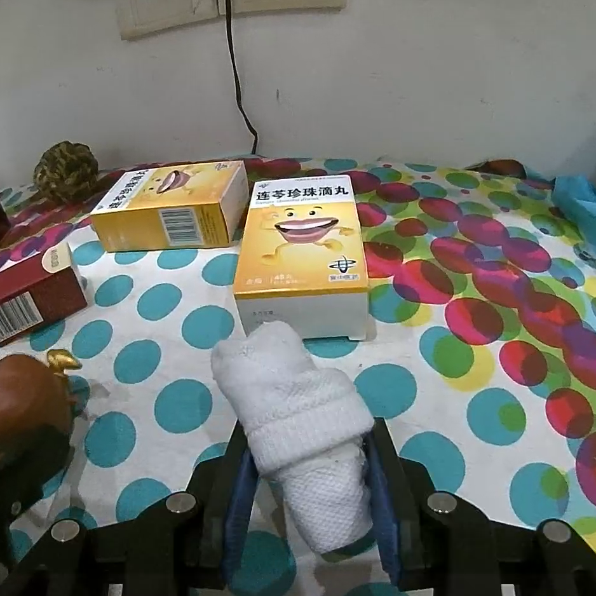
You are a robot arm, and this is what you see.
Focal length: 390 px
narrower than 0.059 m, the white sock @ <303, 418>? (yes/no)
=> Yes.
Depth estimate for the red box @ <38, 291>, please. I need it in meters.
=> 0.162 m.
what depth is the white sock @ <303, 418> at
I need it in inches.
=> 3.8 in.
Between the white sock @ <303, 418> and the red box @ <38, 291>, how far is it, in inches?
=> 6.2 in.
